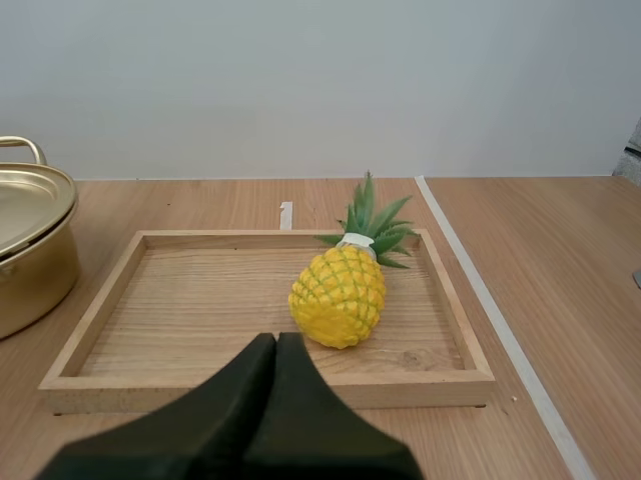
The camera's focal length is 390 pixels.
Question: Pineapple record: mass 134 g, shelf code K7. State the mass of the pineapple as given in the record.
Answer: The pineapple's mass is 134 g.

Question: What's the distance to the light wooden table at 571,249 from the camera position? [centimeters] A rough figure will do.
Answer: approx. 37 centimetres

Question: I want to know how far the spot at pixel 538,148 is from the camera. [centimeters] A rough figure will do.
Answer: approx. 48 centimetres

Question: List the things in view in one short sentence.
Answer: In view are a pineapple, a wooden tray, a gold-coloured pot with a lid, a wooden table, a pale wall and a dark gripper.

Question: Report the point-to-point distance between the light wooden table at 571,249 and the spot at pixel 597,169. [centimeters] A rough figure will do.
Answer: approx. 20 centimetres

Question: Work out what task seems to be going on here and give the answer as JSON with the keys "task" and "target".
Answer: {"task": "reaching toward an object in a tray, likely to pick it up", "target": "toy pineapple"}

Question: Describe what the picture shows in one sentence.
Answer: A dark gripper points toward a yellow pineapple with green leaves lying in a shallow wooden tray on a wooden table, with a gold-coloured pot to the left.

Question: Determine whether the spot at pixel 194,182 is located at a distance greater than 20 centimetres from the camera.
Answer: yes

